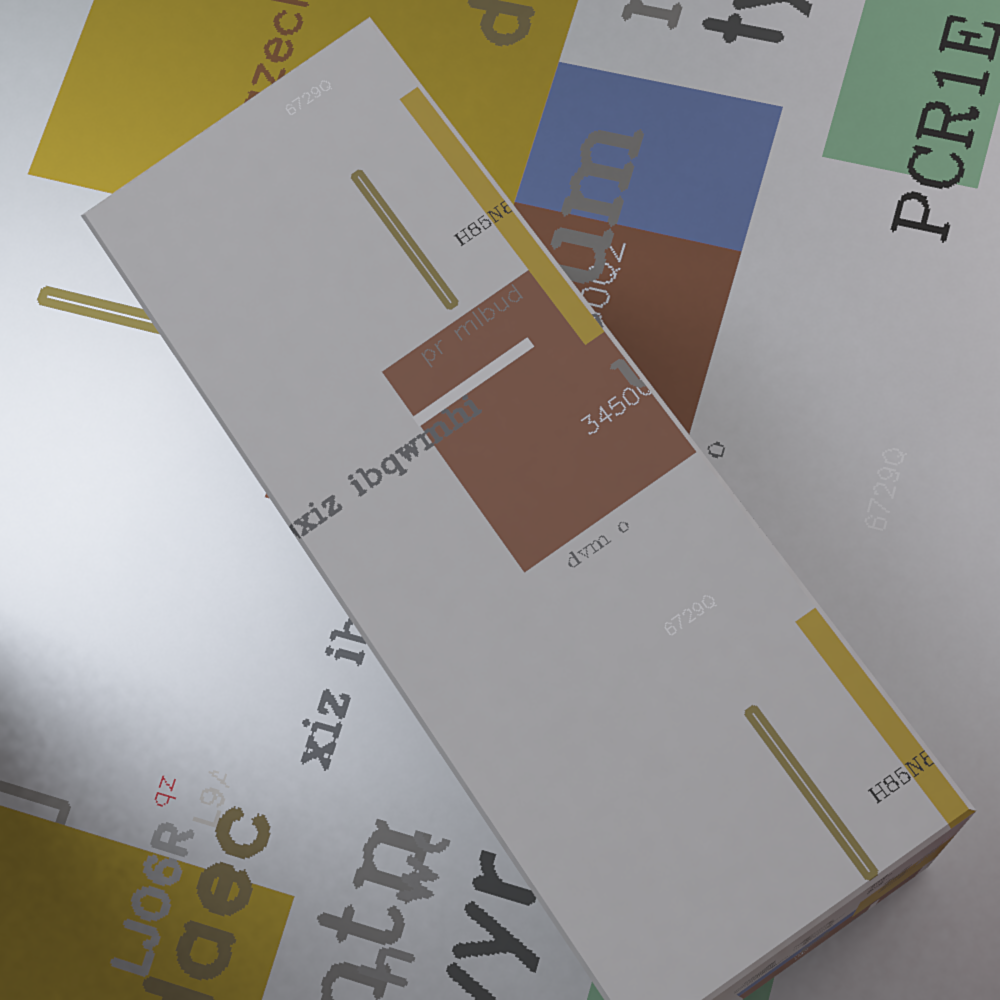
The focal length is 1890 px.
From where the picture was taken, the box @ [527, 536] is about thirty centimetres away.
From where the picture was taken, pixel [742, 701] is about twenty-eight centimetres away.
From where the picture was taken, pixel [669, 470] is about thirty centimetres away.
